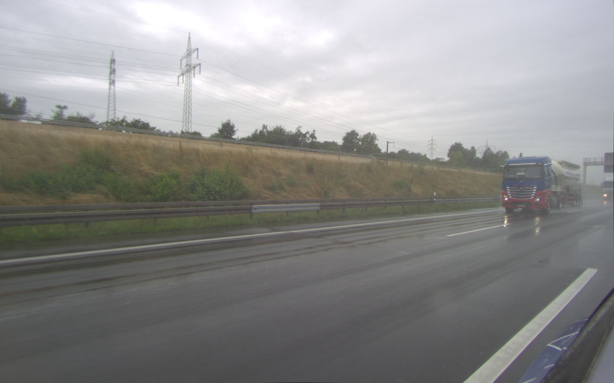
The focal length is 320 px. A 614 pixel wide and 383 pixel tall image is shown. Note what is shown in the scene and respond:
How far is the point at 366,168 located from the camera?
97.8 feet

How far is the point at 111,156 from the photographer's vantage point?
14.7 m

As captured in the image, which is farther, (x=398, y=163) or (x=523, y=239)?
(x=398, y=163)

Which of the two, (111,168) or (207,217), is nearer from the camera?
(207,217)

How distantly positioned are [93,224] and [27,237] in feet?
5.57

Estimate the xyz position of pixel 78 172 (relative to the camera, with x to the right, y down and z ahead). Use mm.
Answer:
(-9292, -604, 13136)

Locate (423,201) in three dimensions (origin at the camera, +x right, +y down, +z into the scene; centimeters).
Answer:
(864, 92, 2278)

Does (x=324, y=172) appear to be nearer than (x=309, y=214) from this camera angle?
No

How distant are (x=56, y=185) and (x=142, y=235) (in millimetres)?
4707

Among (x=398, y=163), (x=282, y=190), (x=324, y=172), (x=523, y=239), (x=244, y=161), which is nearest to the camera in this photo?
(x=523, y=239)

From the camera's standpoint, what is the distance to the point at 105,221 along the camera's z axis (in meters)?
10.4

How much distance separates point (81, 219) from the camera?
9628mm

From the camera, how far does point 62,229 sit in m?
9.48

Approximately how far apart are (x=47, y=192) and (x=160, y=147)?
764 centimetres

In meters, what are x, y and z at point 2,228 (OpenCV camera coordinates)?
(-8.18, 1.07, 8.65)

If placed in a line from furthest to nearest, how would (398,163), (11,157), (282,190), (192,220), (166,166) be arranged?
(398,163) → (282,190) → (166,166) → (11,157) → (192,220)

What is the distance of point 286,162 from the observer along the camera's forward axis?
2396 centimetres

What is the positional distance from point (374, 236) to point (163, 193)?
380 inches

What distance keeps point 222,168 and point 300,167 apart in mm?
7265

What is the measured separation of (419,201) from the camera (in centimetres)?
2229

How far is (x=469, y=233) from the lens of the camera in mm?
10160

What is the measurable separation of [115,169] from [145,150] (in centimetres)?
334

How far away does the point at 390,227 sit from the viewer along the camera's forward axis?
37.8 feet
